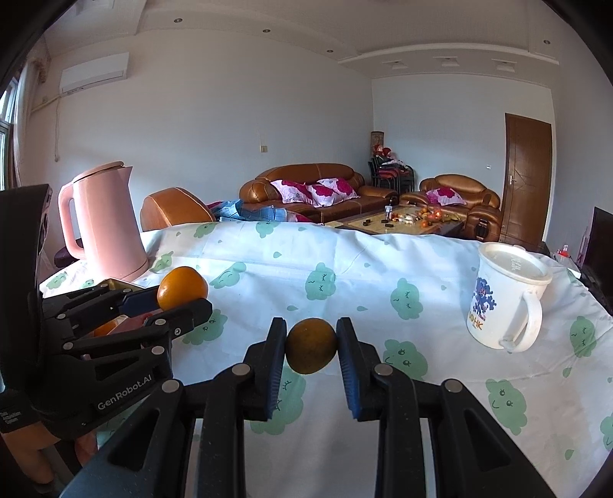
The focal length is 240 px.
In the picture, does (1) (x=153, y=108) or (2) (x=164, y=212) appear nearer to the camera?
(2) (x=164, y=212)

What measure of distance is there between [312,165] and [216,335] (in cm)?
319.6

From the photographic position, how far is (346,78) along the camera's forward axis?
10.503ft

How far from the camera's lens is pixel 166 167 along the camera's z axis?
199.3 cm

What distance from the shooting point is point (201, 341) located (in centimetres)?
22.9

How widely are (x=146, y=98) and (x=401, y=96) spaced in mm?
4125

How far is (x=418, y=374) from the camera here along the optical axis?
180mm

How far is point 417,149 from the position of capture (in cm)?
356.0

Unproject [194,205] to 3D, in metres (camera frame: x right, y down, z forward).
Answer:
(-0.693, -0.348, 1.261)

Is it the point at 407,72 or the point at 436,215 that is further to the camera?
the point at 407,72

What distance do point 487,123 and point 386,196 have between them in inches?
90.17

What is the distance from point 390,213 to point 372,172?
8.035 feet

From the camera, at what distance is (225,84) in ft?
6.750

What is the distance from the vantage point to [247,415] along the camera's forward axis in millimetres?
63

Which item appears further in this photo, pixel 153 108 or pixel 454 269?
pixel 153 108

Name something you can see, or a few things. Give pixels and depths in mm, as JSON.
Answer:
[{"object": "dull orange", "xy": [311, 346], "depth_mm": 106}]

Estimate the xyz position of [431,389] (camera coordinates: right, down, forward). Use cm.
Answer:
(4.3, 4.4, 6.6)

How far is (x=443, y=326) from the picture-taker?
0.782 ft
